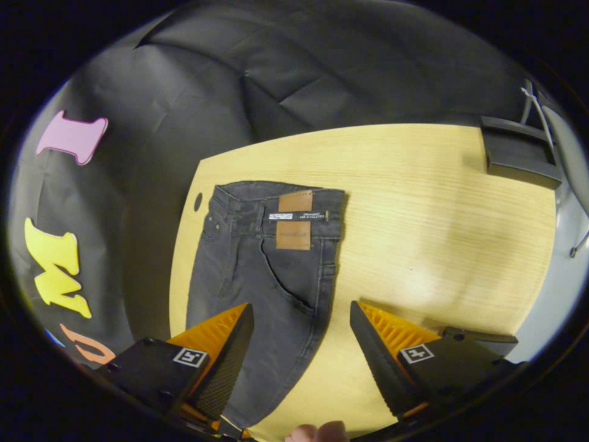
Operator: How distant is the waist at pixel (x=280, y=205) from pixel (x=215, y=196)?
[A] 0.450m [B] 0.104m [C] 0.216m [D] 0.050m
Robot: [C] 0.216m
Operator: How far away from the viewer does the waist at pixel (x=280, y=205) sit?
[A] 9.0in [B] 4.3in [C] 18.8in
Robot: [A] 9.0in
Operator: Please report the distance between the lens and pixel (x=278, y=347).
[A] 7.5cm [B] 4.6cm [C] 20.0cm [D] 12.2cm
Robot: [C] 20.0cm
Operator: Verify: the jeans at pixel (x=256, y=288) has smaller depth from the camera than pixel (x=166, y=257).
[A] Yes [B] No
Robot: [A] Yes
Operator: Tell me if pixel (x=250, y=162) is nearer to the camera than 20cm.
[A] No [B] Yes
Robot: [A] No
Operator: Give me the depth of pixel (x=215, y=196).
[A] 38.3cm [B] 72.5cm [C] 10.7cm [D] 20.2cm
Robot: [A] 38.3cm
